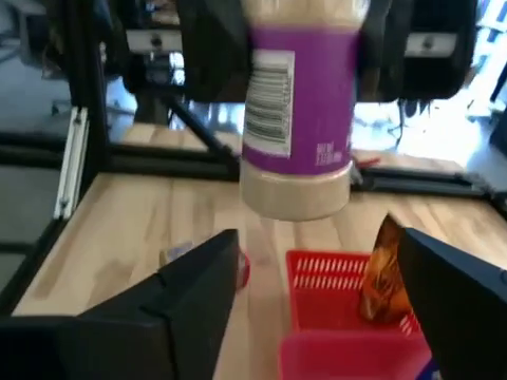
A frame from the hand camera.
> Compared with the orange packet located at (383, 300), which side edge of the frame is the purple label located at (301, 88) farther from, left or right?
Right
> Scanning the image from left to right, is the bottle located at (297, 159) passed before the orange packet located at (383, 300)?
Yes
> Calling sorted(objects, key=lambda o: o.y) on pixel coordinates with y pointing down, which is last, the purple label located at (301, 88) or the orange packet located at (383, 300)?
The orange packet
